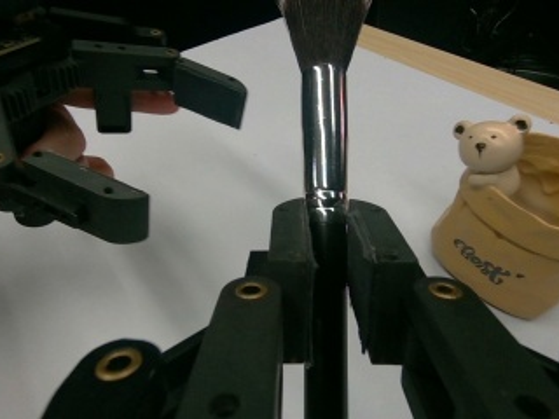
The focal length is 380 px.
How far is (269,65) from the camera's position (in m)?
0.462

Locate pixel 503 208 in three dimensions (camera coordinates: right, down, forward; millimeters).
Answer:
(105, 0, 173)

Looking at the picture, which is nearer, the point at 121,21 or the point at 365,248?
the point at 365,248

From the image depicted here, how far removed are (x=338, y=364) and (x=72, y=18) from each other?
7.74 inches

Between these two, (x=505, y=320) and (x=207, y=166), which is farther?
(x=207, y=166)

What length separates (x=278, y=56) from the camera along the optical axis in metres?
0.476

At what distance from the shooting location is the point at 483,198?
0.181 meters

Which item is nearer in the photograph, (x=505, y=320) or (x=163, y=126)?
(x=505, y=320)

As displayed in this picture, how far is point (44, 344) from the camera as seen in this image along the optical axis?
22.6cm

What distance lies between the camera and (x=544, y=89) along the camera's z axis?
413 mm

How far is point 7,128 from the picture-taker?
0.131 metres

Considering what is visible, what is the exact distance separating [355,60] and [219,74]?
1.041 ft

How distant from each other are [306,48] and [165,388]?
0.076m

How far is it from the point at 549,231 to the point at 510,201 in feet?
0.065

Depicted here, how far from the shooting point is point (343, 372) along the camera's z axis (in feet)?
0.271

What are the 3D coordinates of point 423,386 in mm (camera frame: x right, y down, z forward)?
(25, 31, 64)

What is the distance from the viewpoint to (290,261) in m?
0.070

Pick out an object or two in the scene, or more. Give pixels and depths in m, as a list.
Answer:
- makeup brush (325,131): 0.086 m
- pot (537,254): 0.170 m
